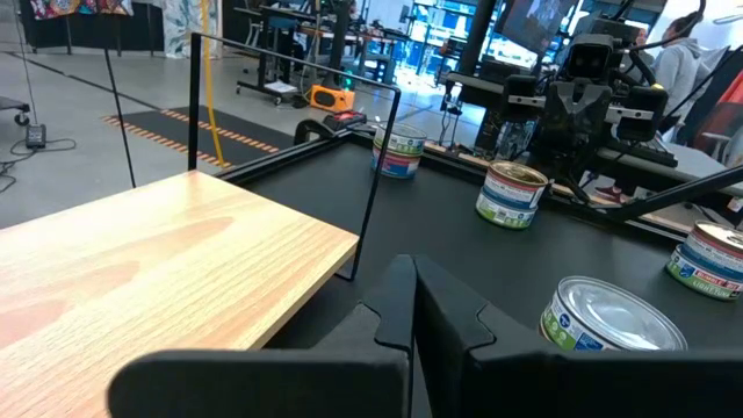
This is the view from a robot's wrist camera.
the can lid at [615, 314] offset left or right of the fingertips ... Right by 0.162 meters.
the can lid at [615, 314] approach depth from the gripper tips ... 0.130 meters.
